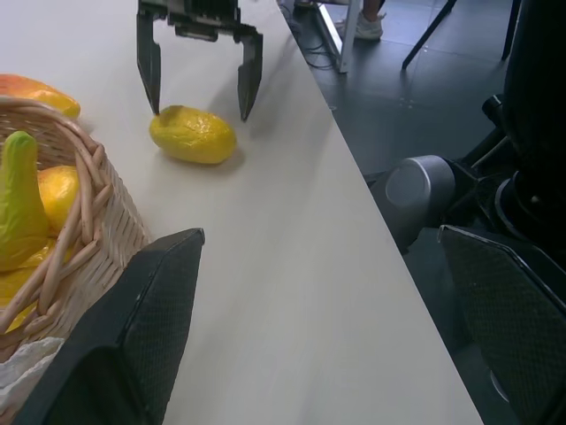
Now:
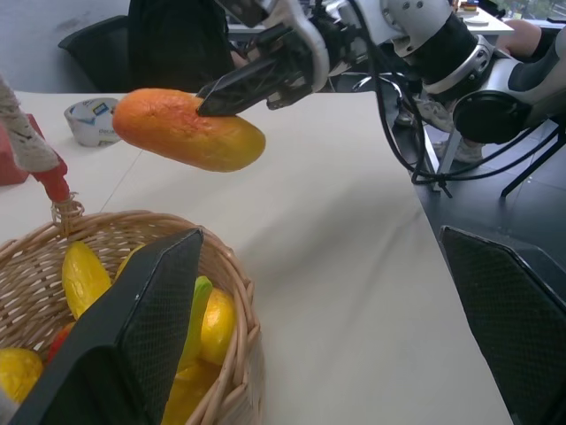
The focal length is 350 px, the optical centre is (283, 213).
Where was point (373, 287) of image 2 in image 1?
[266, 151]
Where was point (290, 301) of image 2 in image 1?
[181, 181]
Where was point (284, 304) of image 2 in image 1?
[175, 185]
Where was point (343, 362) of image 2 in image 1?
[242, 225]
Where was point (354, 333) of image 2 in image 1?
[250, 197]
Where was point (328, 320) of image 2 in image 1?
[223, 190]
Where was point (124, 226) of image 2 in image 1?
out of view
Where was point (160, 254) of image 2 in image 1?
on the gripper
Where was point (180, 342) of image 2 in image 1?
on the gripper
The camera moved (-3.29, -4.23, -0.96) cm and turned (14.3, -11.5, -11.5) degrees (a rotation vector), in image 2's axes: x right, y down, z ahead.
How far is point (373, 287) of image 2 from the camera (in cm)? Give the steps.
In image 1: (266, 151)
Lens distortion: small
Corrected for the turn = (266, 151) rotated by (-14.3, 11.5, 11.5) degrees = (340, 243)
Disparity in y = 243 - 287 = -44 px
Pixels from centre = 243 - 213 = 30 px
Depth = (focal length * move down - pixels from centre * move ahead) / disparity = (350 * (-4.23) - 30 * (-0.96)) / (-44) = (-1480.5 - (-28.8)) / (-44) = -1451.7 / (-44) = 33.0 cm
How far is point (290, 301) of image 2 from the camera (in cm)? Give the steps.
In image 1: (181, 181)
Lens distortion: small
Corrected for the turn = (181, 181) rotated by (-14.3, 11.5, 11.5) degrees = (253, 256)
Disparity in y = 256 - 301 = -45 px
Pixels from centre = 256 - 213 = 43 px
Depth = (focal length * move down - pixels from centre * move ahead) / disparity = (350 * (-4.23) - 43 * (-0.96)) / (-45) = (-1480.5 - (-41.28)) / (-45) = -1439.22 / (-45) = 32.0 cm
